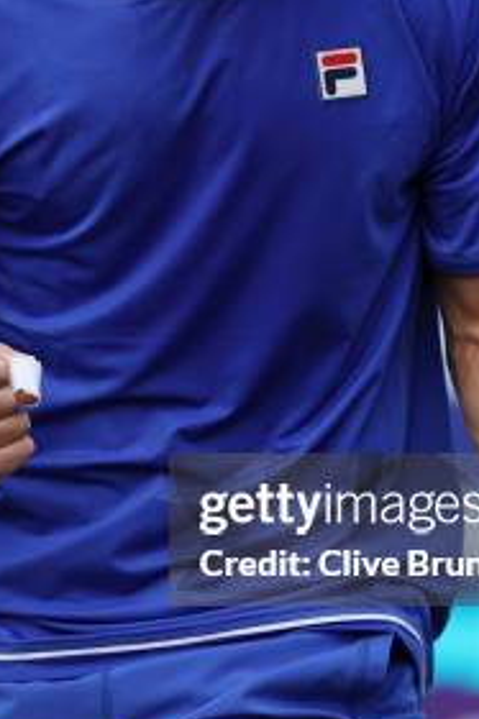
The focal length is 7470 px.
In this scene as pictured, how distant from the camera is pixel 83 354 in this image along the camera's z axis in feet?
29.8

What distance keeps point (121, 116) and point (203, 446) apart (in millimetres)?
413

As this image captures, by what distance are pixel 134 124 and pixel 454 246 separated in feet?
1.71

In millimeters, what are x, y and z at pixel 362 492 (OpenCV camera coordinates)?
(149, 161, 9057)

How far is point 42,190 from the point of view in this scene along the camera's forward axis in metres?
9.02

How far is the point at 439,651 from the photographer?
15764 mm

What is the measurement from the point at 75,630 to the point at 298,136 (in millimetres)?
657

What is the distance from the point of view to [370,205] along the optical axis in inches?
358

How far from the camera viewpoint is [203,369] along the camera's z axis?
9.09 meters

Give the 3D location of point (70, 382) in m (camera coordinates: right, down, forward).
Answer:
(-0.21, 0.03, 9.10)

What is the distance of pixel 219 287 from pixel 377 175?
239 millimetres

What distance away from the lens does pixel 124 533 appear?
9028 millimetres

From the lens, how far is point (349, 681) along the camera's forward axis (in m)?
8.86

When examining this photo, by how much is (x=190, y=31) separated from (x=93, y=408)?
48cm

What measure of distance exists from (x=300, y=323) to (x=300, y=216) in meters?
0.13

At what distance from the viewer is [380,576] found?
357 inches

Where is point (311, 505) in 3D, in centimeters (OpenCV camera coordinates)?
(9, 18, 901)

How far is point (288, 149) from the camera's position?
9.05 metres
